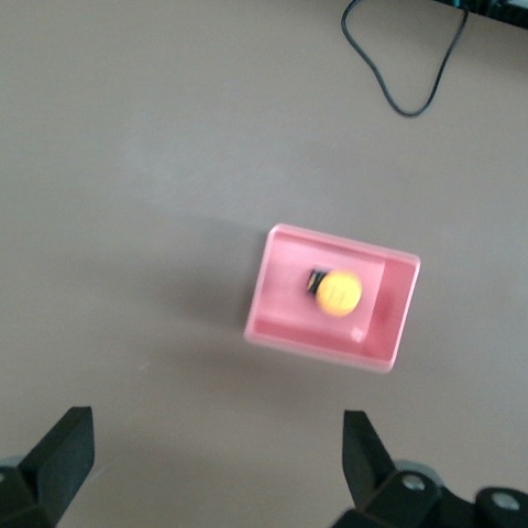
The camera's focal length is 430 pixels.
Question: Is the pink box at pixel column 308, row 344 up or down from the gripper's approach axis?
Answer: Down.

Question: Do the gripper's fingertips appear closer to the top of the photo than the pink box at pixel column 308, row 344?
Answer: No.

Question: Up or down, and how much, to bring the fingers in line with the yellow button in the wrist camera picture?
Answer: Up: 0.4 inches.

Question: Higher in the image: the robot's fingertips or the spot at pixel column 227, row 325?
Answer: The spot at pixel column 227, row 325.

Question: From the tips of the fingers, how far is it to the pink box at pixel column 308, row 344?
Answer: 10.7 inches.

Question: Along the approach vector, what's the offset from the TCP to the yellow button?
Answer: 8.6 inches.

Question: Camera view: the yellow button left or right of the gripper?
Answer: Right.

